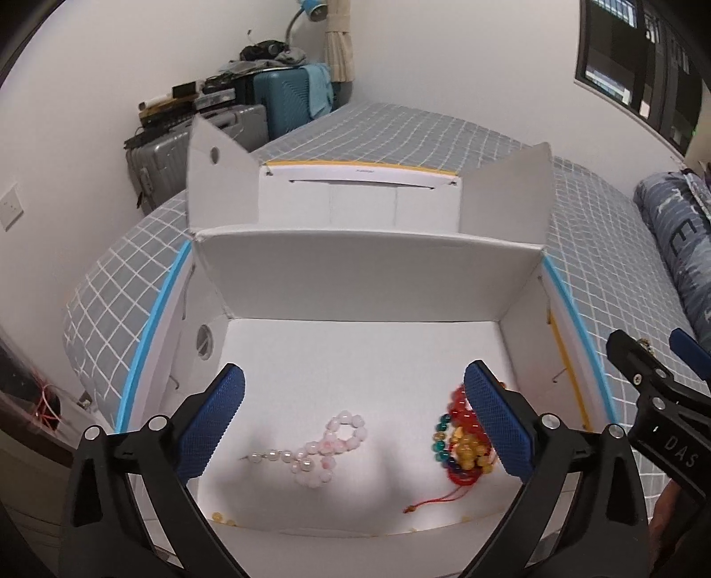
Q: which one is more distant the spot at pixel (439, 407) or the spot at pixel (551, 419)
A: Comparing the spot at pixel (439, 407) with the spot at pixel (551, 419), the object at greater depth is the spot at pixel (439, 407).
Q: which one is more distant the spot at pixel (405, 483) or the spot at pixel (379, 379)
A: Comparing the spot at pixel (405, 483) with the spot at pixel (379, 379), the object at greater depth is the spot at pixel (379, 379).
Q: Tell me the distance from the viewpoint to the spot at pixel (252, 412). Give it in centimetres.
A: Measured from the camera, the spot at pixel (252, 412) is 22.5 cm away.
